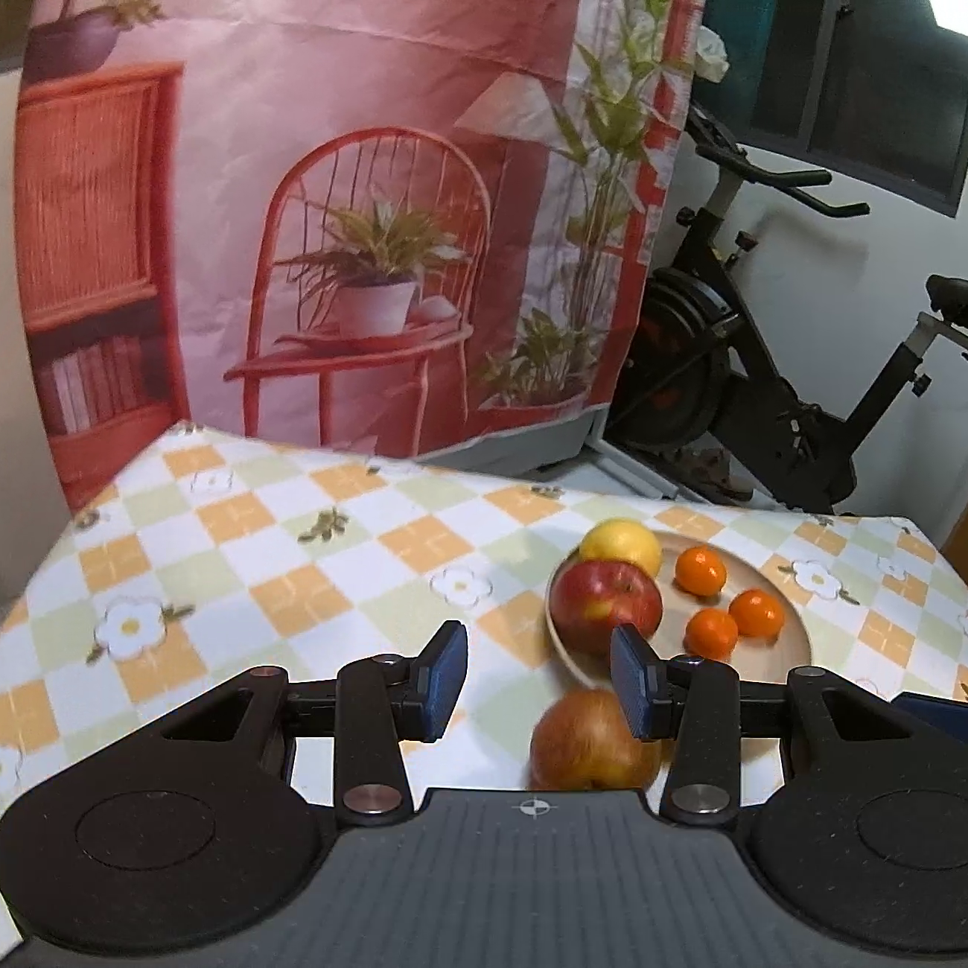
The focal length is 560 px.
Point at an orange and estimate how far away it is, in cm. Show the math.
Pixel: (698, 570)
Edge pixels: (674, 571), (726, 571)
Apparent size = 726 - 674 = 52 px
True size ≈ 4.0 cm
Depth = focal length × true size / apparent size = 560 × 4.0 / 52 = 43.1 cm
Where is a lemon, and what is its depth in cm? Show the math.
Pixel: (619, 539)
Edge pixels: (586, 534), (661, 553)
Apparent size = √((661 - 586)² + (553 - 534)²) = 77 px
True size ≈ 5.4 cm
Depth = focal length × true size / apparent size = 560 × 5.4 / 77 = 39.3 cm
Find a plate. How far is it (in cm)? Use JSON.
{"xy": [760, 660], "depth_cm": 36.6}
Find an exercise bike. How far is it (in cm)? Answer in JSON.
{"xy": [677, 391], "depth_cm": 137.2}
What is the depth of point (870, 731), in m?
0.069
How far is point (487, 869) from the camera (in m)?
0.050
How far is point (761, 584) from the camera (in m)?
0.410
